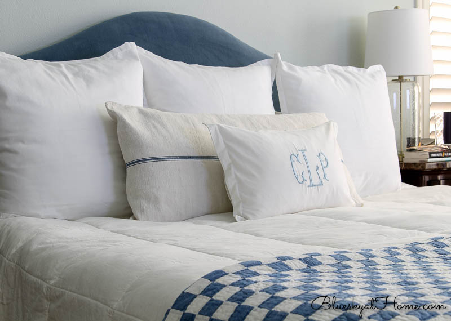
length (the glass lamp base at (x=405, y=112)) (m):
0.47
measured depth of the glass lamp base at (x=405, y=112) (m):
4.82
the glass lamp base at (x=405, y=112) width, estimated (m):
0.16
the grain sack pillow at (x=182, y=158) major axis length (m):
0.80
